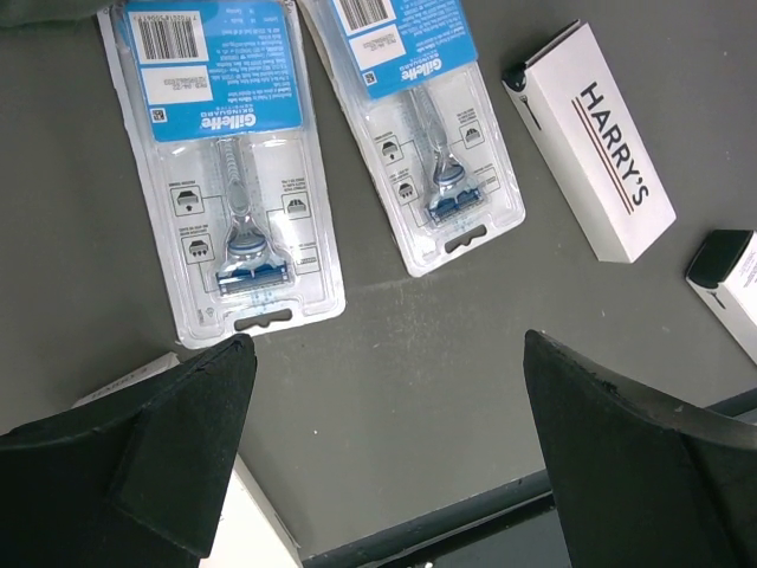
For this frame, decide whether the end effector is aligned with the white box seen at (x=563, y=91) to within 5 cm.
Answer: no
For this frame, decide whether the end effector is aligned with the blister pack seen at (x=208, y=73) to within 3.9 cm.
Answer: no
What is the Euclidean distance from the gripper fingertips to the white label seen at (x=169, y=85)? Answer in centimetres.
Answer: ~19.0 cm
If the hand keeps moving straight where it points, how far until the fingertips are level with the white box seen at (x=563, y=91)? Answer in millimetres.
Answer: ~216 mm
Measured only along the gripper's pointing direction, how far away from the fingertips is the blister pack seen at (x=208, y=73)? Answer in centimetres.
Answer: ~16.1 cm
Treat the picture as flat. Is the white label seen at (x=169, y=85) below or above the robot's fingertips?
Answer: above
